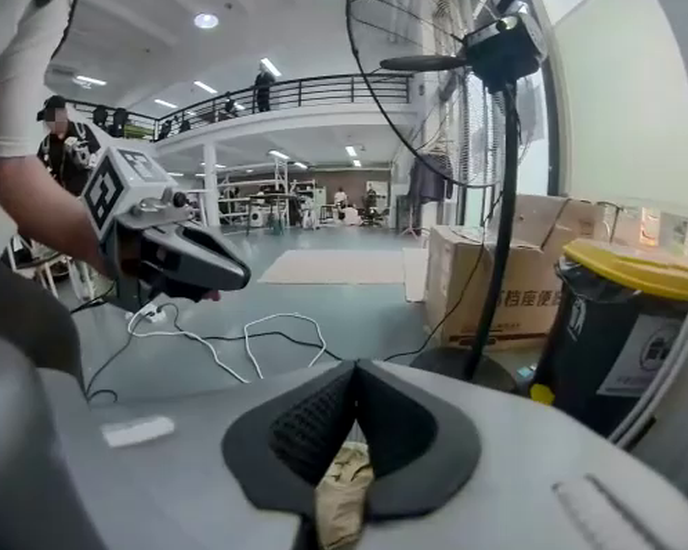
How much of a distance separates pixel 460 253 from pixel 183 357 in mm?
1206

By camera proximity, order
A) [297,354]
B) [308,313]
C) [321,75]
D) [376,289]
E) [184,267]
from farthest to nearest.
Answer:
[321,75]
[376,289]
[308,313]
[297,354]
[184,267]

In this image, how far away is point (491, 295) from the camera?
0.51 m

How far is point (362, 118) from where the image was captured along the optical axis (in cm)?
371.1

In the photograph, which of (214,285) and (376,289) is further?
(376,289)

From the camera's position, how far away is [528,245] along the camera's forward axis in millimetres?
652

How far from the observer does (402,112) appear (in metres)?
3.53

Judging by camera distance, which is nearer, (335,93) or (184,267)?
(184,267)

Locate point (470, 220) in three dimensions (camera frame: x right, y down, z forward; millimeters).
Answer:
(1551, -653, 2277)

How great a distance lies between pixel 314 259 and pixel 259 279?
2.267ft

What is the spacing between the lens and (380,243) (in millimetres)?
2837

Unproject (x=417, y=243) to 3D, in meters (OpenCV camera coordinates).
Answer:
(1.028, -0.426, 2.797)

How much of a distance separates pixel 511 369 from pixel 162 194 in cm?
109.2

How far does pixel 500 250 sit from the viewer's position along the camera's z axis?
1.517 ft

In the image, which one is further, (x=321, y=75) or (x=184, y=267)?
(x=321, y=75)

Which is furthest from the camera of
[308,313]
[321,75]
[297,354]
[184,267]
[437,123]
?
[321,75]

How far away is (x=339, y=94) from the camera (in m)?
3.71

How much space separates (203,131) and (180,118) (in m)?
1.55

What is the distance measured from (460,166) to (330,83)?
365.7 centimetres

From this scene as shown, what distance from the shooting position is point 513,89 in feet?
1.02

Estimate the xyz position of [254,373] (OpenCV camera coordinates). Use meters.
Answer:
(-0.336, 0.376, 0.734)

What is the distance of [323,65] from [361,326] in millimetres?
5596

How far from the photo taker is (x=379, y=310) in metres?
1.18
